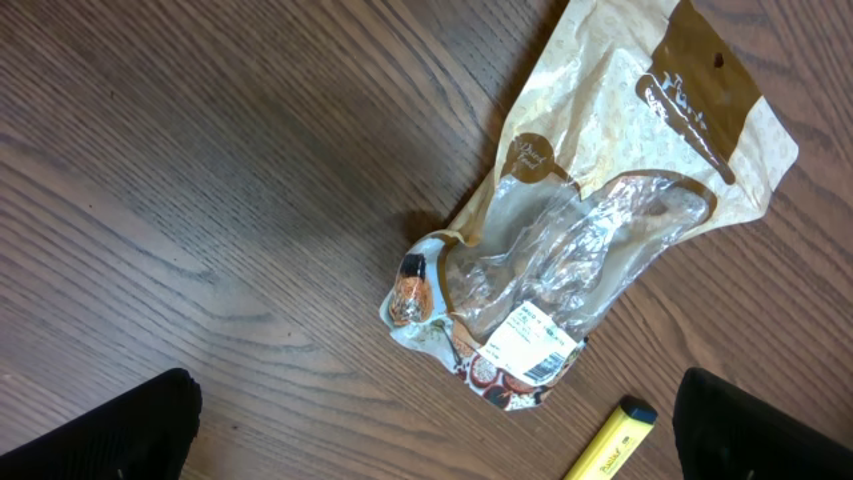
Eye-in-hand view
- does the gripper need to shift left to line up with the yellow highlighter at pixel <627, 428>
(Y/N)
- N
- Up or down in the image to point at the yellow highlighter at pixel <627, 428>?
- down
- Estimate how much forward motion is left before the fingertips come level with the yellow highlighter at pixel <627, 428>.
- approx. 12.8 centimeters
